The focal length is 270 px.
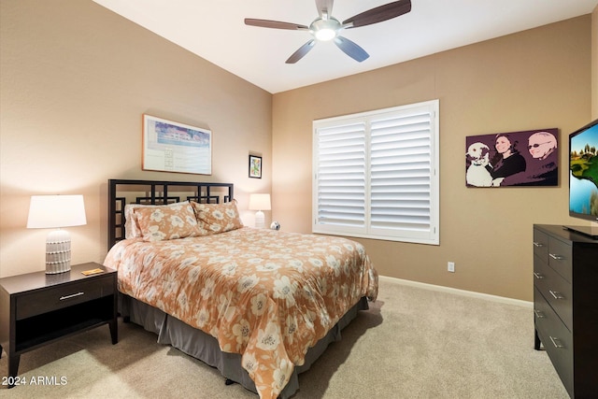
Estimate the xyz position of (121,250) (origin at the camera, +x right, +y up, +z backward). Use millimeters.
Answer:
(-1672, -483, -2521)

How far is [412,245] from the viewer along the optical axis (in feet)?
12.1

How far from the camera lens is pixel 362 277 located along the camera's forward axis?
2.59 metres

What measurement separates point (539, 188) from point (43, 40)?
5.05m

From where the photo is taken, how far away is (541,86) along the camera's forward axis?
2.93 metres

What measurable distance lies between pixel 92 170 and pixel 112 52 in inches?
49.1

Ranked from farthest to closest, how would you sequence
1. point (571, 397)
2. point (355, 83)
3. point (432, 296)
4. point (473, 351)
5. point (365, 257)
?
point (355, 83) → point (432, 296) → point (365, 257) → point (473, 351) → point (571, 397)

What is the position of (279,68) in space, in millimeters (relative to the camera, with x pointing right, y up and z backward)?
(-284, 1940, -3980)

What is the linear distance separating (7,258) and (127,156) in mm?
1318

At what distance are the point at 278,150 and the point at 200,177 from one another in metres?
1.68

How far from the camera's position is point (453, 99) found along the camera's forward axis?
338 centimetres

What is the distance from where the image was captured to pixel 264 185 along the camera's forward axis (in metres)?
4.91

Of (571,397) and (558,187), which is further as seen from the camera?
(558,187)

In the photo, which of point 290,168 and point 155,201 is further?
point 290,168

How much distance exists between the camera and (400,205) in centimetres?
375

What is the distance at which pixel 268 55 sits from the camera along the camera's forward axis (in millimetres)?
3596

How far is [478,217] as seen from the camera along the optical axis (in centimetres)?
326

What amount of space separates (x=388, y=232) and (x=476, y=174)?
131cm

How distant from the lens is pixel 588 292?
1.40 m

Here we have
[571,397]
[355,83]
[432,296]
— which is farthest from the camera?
[355,83]

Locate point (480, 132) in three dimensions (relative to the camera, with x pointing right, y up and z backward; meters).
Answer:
(2.19, 0.81, -3.23)

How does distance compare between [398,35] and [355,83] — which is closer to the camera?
[398,35]

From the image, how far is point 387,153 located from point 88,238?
3700 mm
